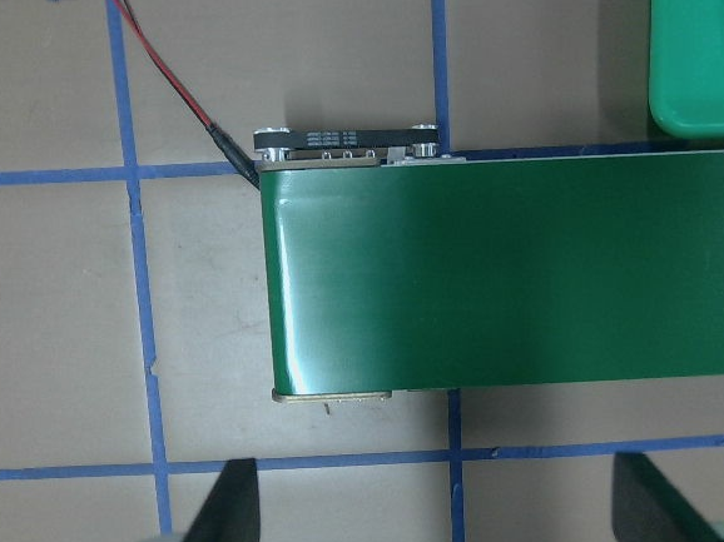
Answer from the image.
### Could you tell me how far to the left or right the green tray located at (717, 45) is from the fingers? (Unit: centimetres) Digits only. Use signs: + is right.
+23.0

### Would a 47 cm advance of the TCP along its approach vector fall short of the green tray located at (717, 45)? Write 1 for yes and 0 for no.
0

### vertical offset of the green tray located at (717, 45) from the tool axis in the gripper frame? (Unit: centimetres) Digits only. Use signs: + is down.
-18.4

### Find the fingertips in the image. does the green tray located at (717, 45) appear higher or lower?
higher

